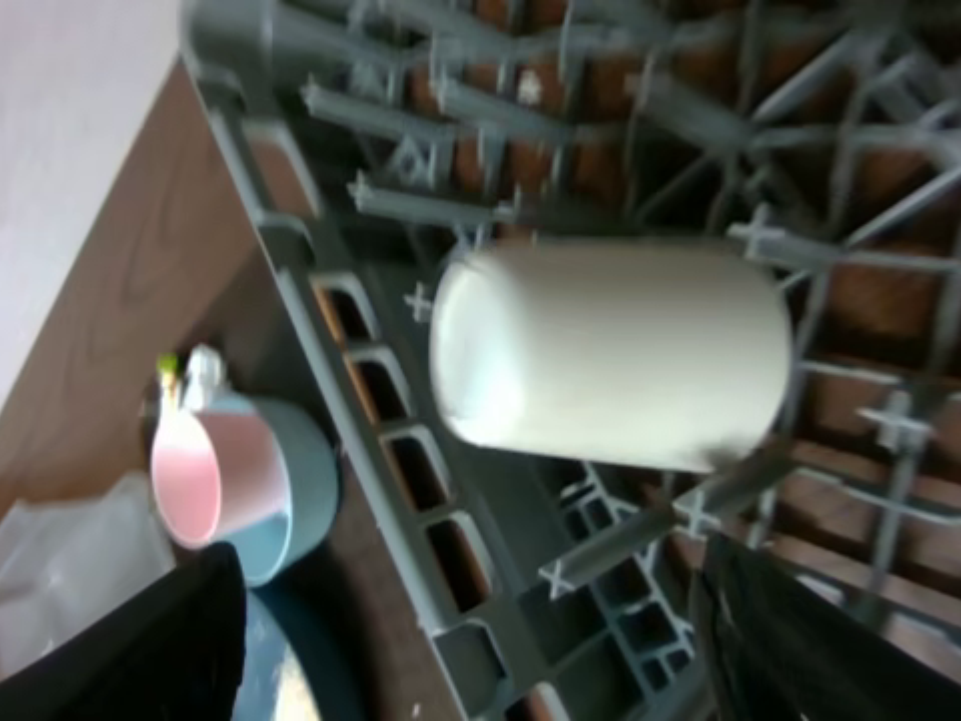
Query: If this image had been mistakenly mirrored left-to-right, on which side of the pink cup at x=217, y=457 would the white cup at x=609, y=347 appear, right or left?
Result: left
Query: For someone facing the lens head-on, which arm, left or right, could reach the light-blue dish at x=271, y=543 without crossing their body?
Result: right
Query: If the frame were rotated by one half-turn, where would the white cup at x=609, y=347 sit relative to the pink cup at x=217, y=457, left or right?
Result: left
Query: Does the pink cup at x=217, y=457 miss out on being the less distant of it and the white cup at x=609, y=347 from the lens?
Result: yes
